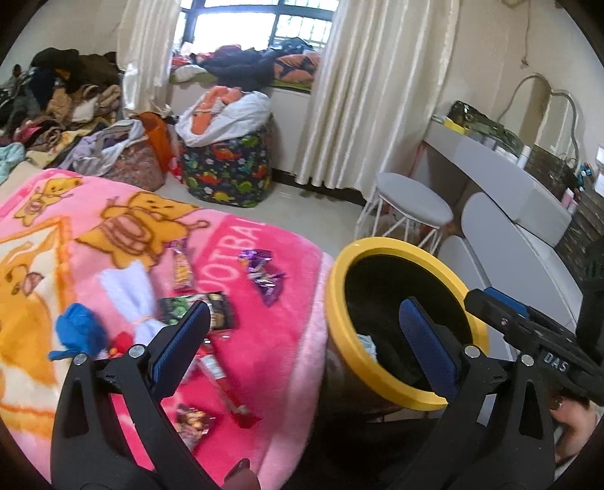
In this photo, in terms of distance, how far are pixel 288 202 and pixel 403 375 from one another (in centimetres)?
119.2

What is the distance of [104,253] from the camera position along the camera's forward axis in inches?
9.21

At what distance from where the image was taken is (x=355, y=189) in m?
1.464

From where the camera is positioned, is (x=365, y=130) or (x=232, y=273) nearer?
(x=232, y=273)

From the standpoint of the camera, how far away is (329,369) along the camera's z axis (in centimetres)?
25.5

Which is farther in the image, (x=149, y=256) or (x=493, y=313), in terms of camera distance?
(x=149, y=256)

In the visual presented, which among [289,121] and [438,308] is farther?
[289,121]

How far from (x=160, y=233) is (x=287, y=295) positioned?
0.672 feet

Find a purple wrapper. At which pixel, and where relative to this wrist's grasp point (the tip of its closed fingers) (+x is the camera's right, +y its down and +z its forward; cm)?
(262, 273), offset (-4.8, 0.7, 15.1)

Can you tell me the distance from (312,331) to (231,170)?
992 mm

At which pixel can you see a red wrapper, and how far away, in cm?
[227,388], 15.3 cm

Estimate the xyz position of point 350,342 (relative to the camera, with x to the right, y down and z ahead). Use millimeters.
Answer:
(45, 96, 199)

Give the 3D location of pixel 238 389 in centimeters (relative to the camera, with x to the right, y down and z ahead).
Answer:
(-5.9, 13.8, 17.7)

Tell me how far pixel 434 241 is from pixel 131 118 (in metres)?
1.817

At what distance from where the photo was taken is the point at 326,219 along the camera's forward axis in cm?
135.5

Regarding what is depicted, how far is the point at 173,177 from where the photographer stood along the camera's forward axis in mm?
1375

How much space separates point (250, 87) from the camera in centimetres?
111.4

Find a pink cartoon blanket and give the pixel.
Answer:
(94, 234)

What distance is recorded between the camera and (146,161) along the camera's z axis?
3.551 ft

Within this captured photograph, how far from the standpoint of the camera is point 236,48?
3.972 ft
